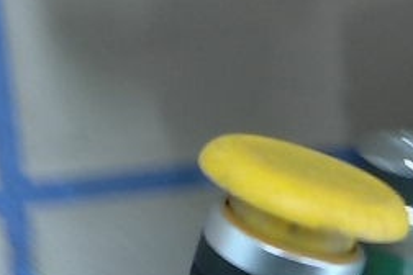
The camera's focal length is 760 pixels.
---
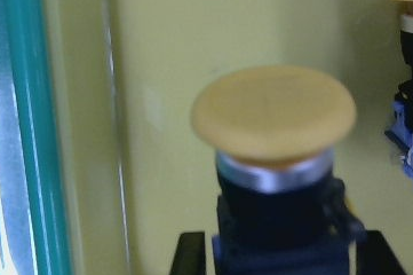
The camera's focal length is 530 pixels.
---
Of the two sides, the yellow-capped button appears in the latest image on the right.
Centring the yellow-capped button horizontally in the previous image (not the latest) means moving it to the left.
